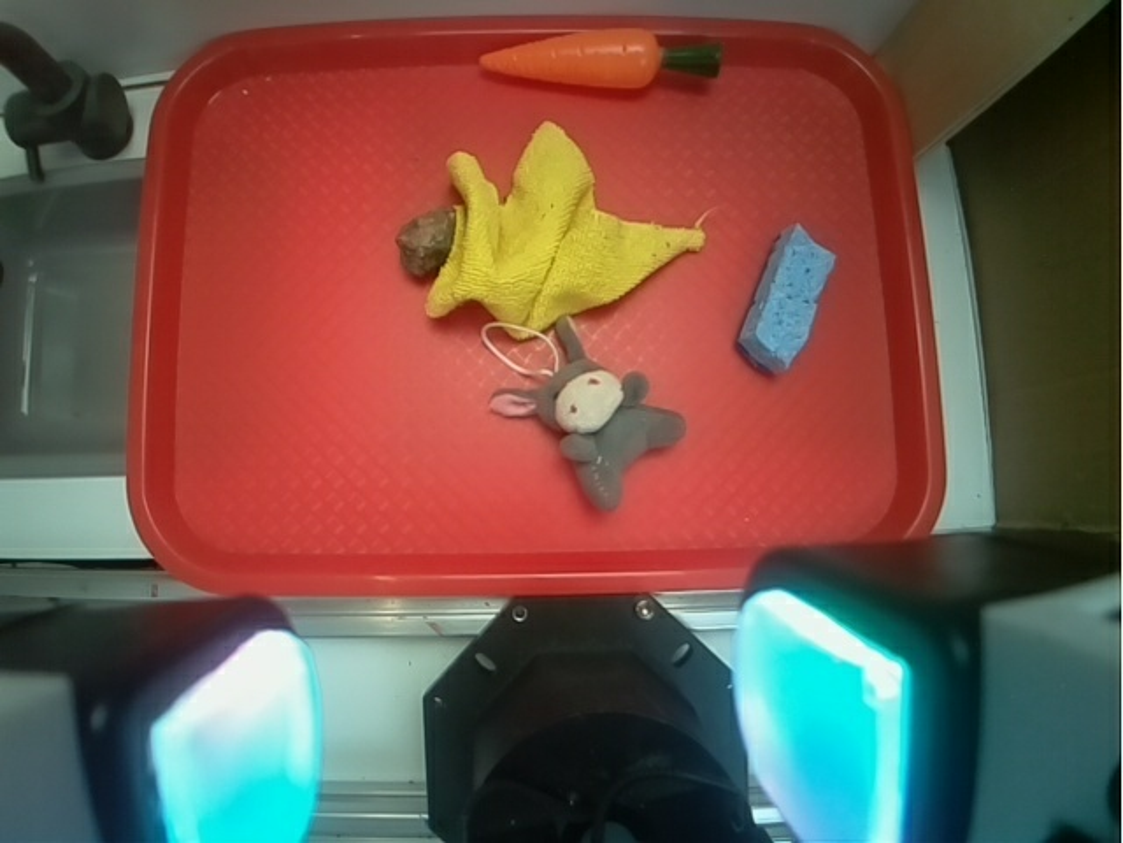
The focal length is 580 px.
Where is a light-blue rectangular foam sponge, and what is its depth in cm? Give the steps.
Position in the image: (786, 295)
Edge pixels: (761, 370), (811, 237)
Span in the image = √((811 − 761)² + (370 − 237)²) = 142 px
Real span ≈ 7.3 cm
Depth = focal length × real span ÷ span in the image = 580 × 7.3 ÷ 142 = 29.8 cm
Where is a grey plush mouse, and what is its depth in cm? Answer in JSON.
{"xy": [597, 415], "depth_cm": 26.5}
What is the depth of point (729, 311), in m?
0.308
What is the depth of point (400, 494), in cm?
29.6
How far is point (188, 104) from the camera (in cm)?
30.8
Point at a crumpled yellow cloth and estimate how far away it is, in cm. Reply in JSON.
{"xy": [534, 244], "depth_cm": 27.7}
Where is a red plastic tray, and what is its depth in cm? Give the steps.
Position in the image: (316, 476)
Edge pixels: (135, 307), (929, 307)
Span in the image = 929 − 135 = 794 px
Real span ≈ 41.6 cm
Depth = focal length × real span ÷ span in the image = 580 × 41.6 ÷ 794 = 30.4 cm
